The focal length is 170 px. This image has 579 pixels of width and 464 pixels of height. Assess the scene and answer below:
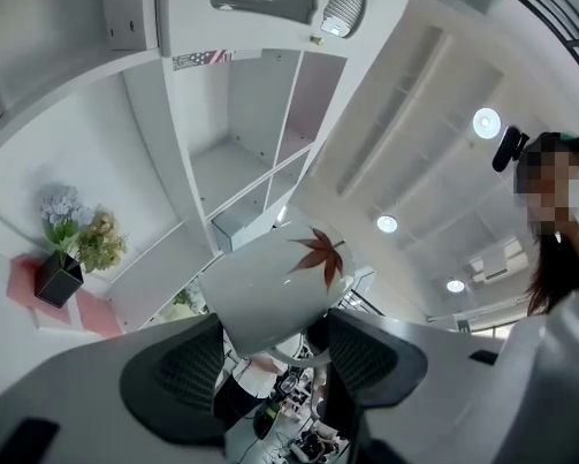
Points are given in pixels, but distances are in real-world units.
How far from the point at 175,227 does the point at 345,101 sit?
1869mm

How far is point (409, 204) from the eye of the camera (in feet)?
15.74

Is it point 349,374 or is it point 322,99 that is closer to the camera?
point 349,374

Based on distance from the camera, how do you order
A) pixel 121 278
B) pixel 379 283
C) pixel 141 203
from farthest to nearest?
pixel 379 283 > pixel 121 278 > pixel 141 203

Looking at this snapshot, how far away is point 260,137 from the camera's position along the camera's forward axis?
55.6 centimetres

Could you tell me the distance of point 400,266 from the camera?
5990 millimetres

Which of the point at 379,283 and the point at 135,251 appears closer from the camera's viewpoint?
the point at 135,251

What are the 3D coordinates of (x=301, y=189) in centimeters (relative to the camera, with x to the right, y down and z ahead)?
(46.2, -166.7, 668.1)

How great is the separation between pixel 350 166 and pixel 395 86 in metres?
2.63

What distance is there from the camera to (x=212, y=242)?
23.70 inches

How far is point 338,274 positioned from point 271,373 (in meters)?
1.36

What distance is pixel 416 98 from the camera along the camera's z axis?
9.916ft

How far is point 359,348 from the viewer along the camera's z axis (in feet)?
0.22

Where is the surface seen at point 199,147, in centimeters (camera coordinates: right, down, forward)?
(-33.0, -31.5, 55.7)

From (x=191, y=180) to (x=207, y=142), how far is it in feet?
1.14

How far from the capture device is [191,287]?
3.580ft

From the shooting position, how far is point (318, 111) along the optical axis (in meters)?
0.68

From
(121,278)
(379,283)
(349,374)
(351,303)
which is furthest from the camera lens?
(379,283)

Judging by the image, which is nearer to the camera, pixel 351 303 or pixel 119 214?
pixel 119 214

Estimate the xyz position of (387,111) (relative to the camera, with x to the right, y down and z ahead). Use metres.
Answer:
(2.565, -3.069, 3.647)

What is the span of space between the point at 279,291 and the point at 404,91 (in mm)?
5300

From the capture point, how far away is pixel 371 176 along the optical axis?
507.5cm

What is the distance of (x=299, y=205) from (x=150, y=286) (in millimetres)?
6316
